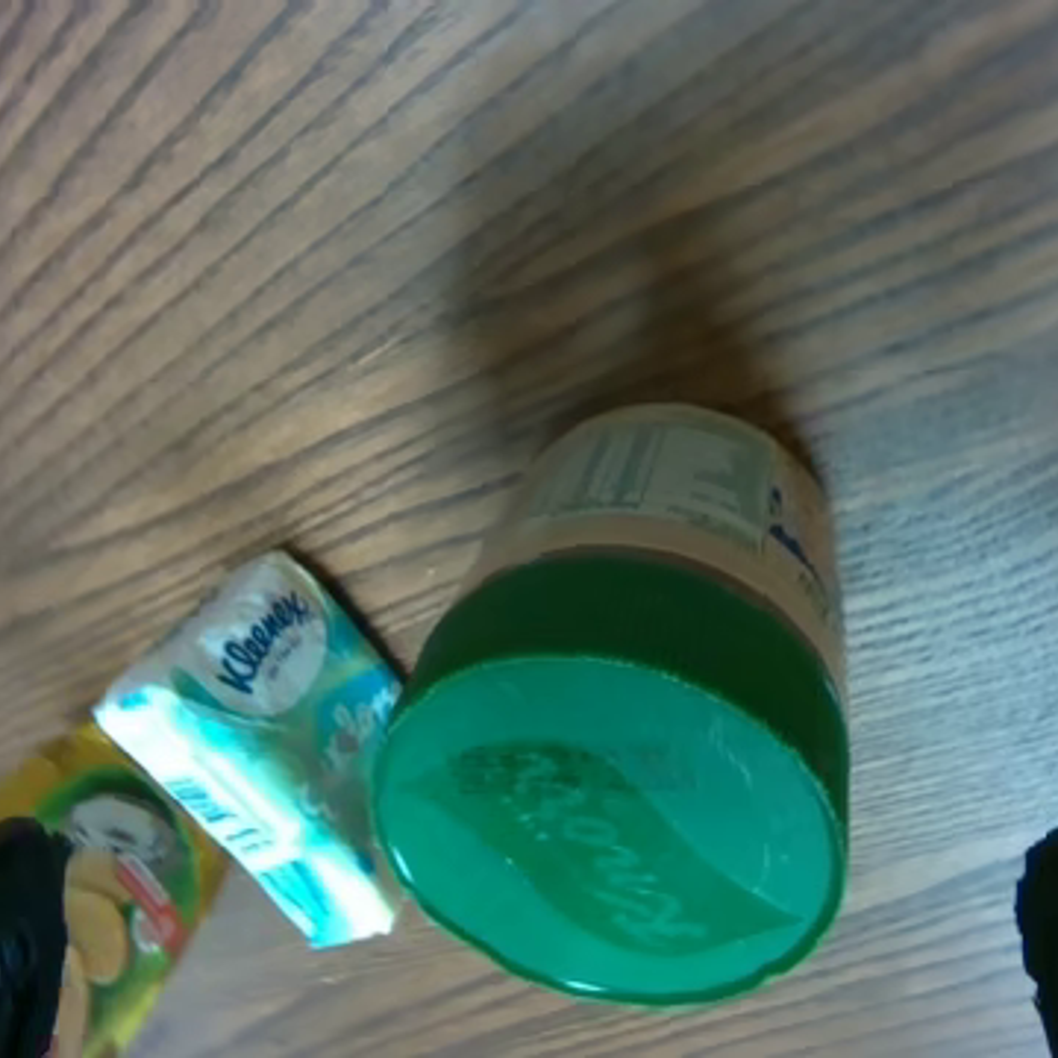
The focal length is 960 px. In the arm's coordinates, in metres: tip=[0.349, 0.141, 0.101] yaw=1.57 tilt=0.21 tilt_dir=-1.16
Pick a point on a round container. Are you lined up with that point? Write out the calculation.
Round container: pixel (612, 774)
Where the gripper would land: (607, 709)
Offset right in the image ~ 0.001 m
Offset up in the image ~ -0.011 m
Image right, in the arm's axes = (cos(yaw), sin(yaw)) = (cos(1.57), sin(1.57)) = (0.001, 1.000)
Image up, in the arm's axes = (-sin(yaw), cos(yaw)) = (-1.000, 0.001)
Move = offset right * image right + offset up * image up = 0.001 * (0.001, 1.000) + (-0.011) * (-1.000, 0.001) = (0.011, 0.001) m
Target = tip + move = (0.349, 0.141) + (0.011, 0.001) = (0.360, 0.142) m
Distance to move = sqrt(0.011**2 + 0.001**2) = 0.011 m
Lined up (within 0.02 m)? 0.011 < 0.02, so yes
